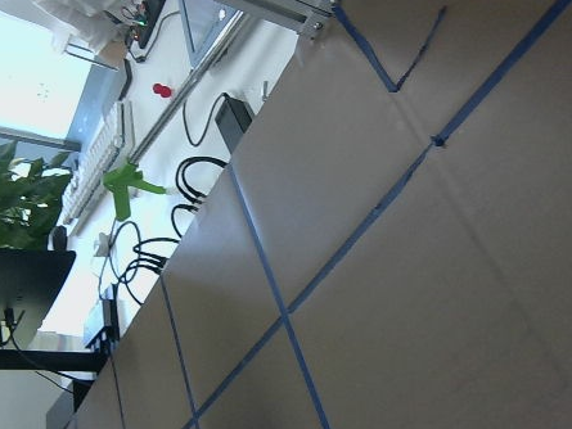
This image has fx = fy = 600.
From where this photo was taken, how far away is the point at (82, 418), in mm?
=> About 1135 millimeters.
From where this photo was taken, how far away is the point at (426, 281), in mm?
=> About 486 millimeters.
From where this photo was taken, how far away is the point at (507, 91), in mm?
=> About 448 millimeters.
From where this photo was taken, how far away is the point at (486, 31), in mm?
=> About 471 millimeters.
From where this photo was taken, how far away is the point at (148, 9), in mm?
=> About 1262 millimeters.
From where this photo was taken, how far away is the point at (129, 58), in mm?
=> About 1362 millimeters.
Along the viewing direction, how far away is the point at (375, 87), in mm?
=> Looks like 565 millimeters.
